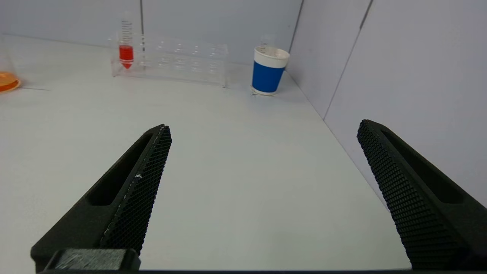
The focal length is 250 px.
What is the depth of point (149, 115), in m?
0.41
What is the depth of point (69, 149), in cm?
31.6
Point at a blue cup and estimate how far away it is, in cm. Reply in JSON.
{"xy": [271, 57], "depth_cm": 49.9}
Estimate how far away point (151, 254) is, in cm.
22.6
